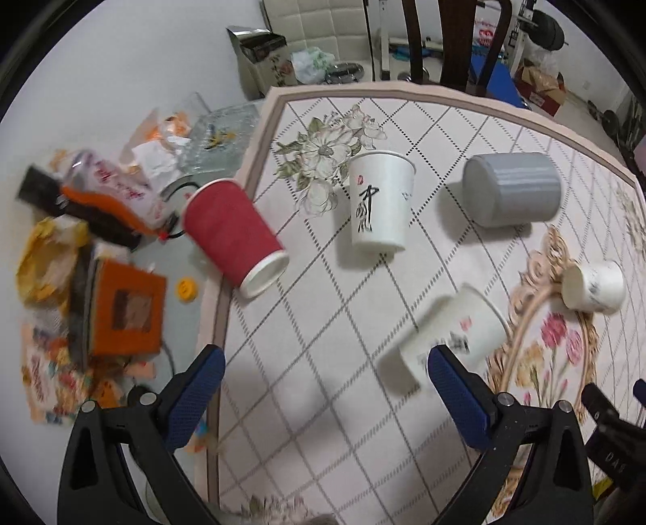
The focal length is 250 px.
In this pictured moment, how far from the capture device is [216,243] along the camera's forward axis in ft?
0.757

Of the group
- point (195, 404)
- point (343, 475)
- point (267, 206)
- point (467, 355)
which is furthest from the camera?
point (267, 206)

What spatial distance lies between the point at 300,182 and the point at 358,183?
0.106 meters

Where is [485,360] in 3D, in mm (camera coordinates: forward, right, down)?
(222, 179, 95)

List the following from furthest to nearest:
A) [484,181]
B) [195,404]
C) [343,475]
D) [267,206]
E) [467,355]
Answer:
[267,206], [343,475], [484,181], [467,355], [195,404]

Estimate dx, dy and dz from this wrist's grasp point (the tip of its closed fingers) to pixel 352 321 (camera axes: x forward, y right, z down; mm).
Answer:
(129, 30, 15)

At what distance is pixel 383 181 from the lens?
216 mm

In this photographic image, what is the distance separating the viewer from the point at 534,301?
22.0 cm

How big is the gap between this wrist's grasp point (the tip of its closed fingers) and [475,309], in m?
0.134

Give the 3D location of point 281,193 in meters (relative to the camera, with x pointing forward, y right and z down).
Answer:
(0.308, -0.056, -0.105)

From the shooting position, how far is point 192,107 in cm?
33.4

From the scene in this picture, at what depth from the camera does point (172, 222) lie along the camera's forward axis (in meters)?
0.332

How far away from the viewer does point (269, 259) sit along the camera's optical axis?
23.3cm

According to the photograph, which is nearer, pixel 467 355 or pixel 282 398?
pixel 467 355

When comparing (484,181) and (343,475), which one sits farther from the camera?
(343,475)

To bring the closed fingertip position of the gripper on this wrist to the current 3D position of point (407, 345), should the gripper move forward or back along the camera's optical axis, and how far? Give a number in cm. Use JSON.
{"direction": "forward", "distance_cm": 8.2}

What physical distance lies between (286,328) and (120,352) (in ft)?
0.742

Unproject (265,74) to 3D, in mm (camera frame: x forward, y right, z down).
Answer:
(598, -192, -653)

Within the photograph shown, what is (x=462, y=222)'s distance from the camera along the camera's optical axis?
10.12 inches

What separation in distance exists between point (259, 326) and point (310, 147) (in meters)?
0.248

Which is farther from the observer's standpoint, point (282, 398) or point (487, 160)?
point (282, 398)

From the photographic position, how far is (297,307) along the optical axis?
0.274m

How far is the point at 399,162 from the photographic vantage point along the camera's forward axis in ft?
0.708

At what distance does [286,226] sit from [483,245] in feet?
0.786

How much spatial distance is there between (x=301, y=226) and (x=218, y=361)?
8.36 inches

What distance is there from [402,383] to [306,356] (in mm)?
108

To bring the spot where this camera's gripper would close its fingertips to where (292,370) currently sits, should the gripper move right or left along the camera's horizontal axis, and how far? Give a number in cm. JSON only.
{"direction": "left", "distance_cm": 3.6}
